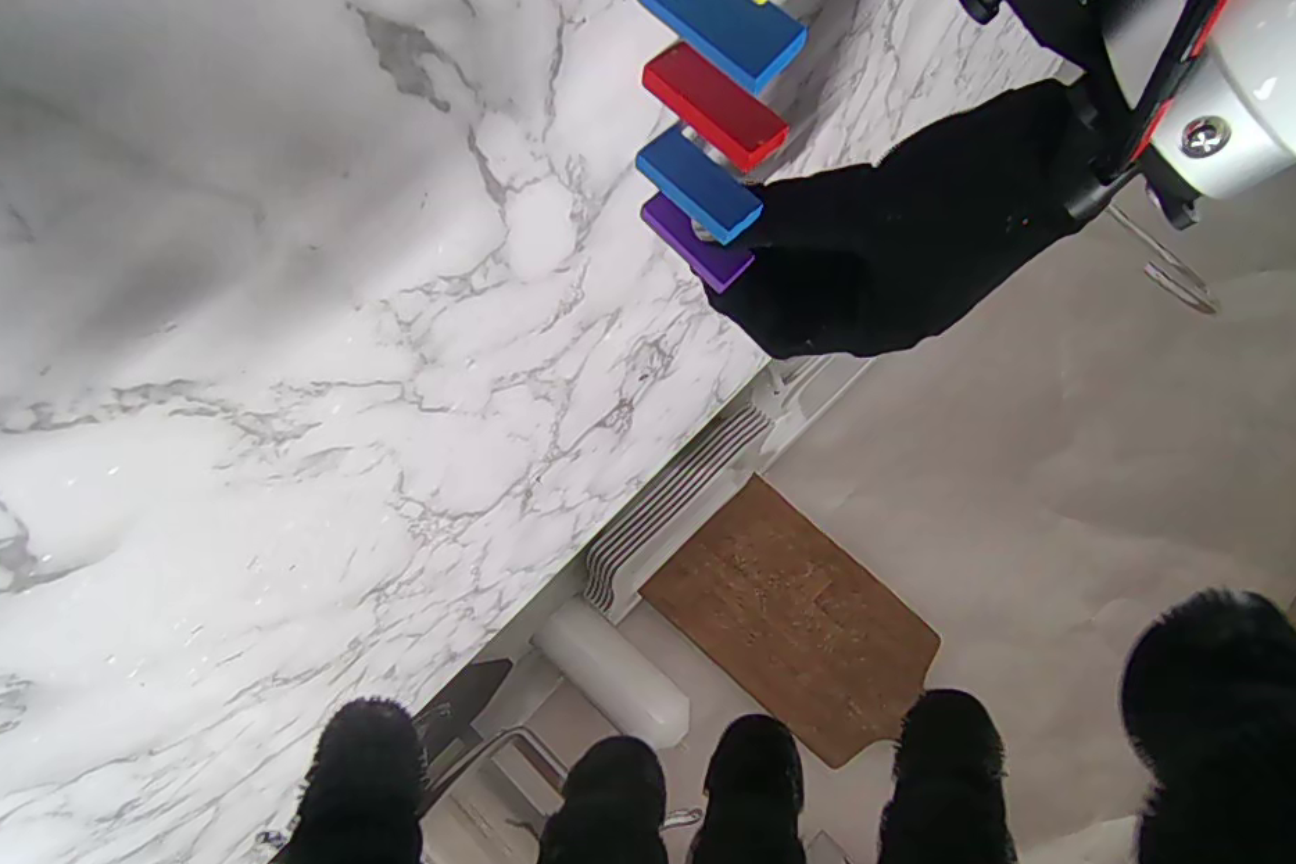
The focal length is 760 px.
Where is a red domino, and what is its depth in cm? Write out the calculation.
Pixel: (711, 101)
Endpoints: (658, 55), (770, 153)
Span in the image = √((770 - 658)² + (153 - 55)²) = 149 px
Actual span ≈ 4.5 cm
Distance from the camera = focal length · actual span / span in the image = 760 · 4.5 / 149 = 23.0 cm
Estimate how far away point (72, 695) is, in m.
0.22
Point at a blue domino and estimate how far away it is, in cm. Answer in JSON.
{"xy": [686, 175], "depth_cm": 26.4}
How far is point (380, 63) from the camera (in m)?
0.15
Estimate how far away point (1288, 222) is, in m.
0.86
